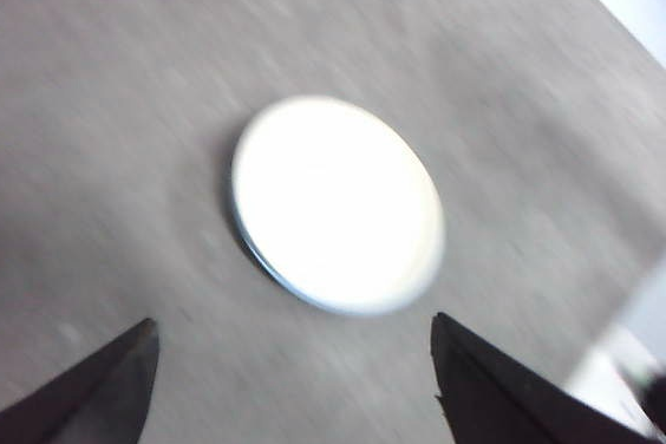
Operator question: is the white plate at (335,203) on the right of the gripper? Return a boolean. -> True
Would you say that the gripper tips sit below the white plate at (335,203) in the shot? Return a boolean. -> True.
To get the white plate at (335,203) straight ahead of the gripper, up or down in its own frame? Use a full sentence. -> In the gripper frame, pointing straight at the white plate at (335,203) requires the gripper to move down.
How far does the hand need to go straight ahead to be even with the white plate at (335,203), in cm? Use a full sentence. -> Counting only the direction the gripper points, the white plate at (335,203) is ahead of the jaw tips by 36.6 centimetres.
